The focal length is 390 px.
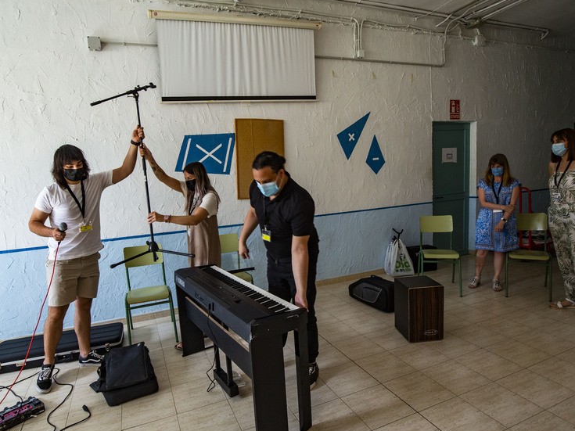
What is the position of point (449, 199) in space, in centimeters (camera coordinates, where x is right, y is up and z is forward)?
(226, 23, 558)

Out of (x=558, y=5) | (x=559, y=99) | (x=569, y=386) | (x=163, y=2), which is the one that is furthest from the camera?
(x=559, y=99)

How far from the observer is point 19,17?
3137 mm

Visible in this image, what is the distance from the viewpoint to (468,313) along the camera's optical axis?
12.0ft

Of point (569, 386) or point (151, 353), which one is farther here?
point (151, 353)

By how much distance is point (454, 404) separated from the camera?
91.5 inches

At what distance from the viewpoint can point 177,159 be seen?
377 centimetres

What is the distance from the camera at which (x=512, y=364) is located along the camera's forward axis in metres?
2.76

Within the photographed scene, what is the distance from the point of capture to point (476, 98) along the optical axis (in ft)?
18.0

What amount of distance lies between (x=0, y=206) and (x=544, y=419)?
416 centimetres

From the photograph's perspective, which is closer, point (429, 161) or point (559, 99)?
point (429, 161)

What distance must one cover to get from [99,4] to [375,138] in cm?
322

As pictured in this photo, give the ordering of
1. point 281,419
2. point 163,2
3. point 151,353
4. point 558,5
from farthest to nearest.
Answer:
point 558,5
point 163,2
point 151,353
point 281,419

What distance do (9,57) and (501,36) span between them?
5.94 m

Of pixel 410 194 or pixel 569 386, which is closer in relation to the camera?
pixel 569 386

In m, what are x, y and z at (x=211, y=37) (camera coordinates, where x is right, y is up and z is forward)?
(-0.75, 1.74, 3.79)

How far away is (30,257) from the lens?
3.30 metres

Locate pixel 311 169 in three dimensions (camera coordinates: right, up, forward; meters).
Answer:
(0.27, 0.52, 4.43)

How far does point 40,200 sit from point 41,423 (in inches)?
55.1

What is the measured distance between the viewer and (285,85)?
165 inches

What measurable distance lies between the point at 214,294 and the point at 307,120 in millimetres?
2750

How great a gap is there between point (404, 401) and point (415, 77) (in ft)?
13.1

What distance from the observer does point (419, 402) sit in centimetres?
235
